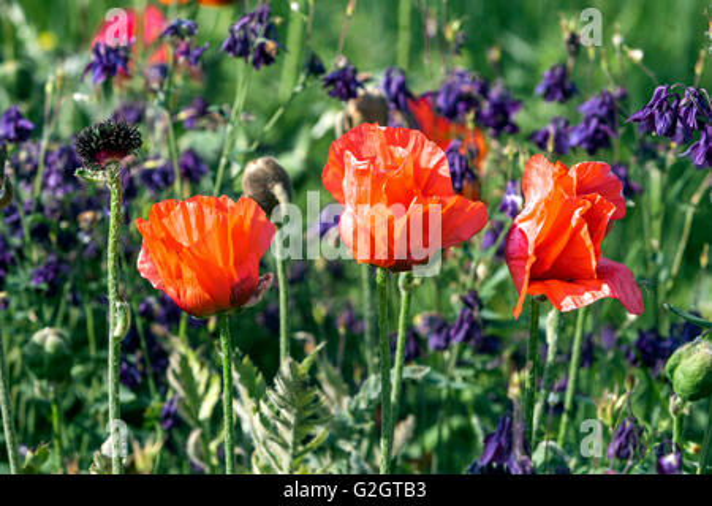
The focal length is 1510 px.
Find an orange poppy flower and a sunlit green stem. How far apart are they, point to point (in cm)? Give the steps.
Orange poppy flower: at (396, 196), depth ≈ 86.1 cm
Sunlit green stem: at (385, 372), depth ≈ 93.1 cm
Gap across the image ≈ 10.5 cm
Depth gap = 93.1 - 86.1 = 7.0 cm
Distance = √(gap across the image² + depth gap²) = √(10.5² + 7.0²) = 12.6 cm
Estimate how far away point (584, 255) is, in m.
0.873
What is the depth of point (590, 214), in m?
0.881
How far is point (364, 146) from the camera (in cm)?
89.1
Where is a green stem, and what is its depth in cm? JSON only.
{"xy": [113, 318], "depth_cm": 91.4}
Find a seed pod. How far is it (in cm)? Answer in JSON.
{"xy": [266, 184], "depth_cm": 103.3}
